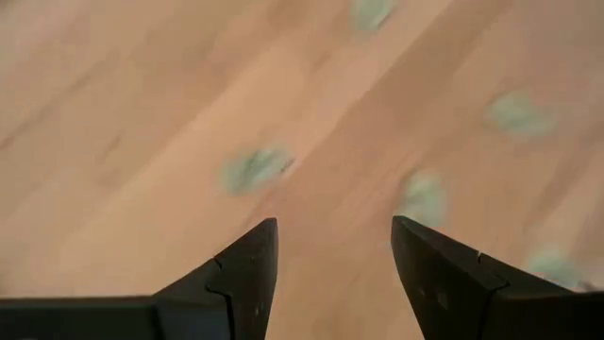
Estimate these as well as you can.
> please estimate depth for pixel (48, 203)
About 23.8cm from the camera.
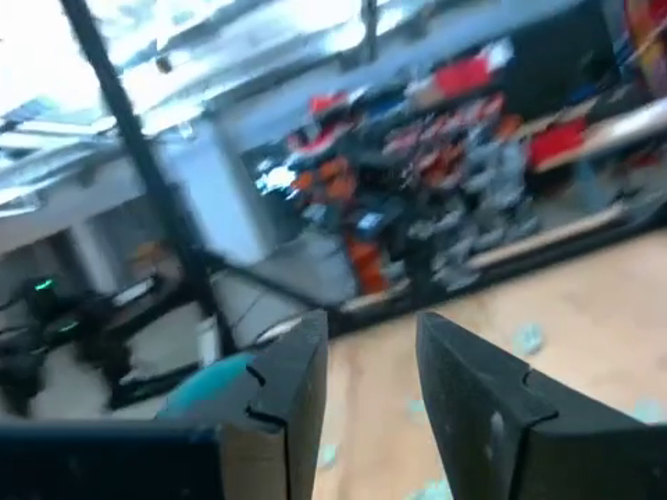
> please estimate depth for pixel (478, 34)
About 363.9cm from the camera.
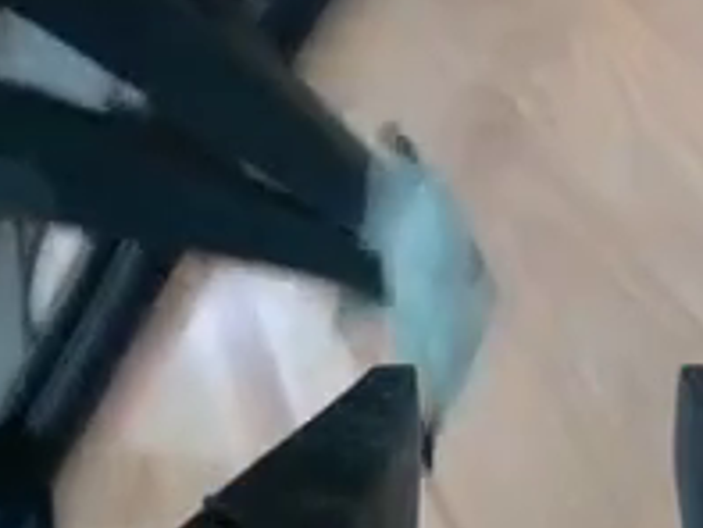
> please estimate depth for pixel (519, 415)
About 32.1cm from the camera.
